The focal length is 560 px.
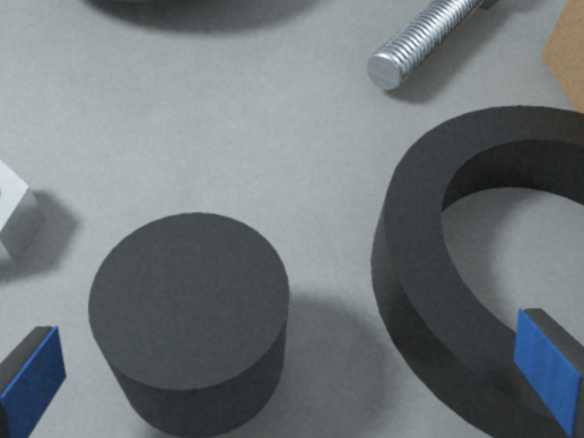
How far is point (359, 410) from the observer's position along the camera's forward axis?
149 millimetres

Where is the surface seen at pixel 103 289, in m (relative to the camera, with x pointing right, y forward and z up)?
(-0.043, 0.127, -0.016)

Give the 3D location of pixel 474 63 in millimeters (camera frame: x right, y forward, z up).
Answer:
(78, 239, 66)

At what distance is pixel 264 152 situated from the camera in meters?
0.202

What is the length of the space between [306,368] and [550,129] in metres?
0.109

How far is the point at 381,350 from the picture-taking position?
15.9cm

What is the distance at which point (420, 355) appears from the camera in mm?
147

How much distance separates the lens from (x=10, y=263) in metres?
0.167

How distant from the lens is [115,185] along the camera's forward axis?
190mm

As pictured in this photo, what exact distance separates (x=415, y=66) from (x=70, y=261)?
0.472 ft

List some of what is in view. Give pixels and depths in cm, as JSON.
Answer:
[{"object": "bolt", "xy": [445, 14], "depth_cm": 22.7}, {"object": "cylinder", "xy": [192, 322], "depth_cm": 12.3}]

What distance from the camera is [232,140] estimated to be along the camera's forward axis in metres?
0.205

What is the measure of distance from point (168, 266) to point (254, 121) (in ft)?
0.311

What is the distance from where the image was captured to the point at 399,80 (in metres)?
0.210

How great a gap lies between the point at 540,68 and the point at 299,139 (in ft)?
0.372
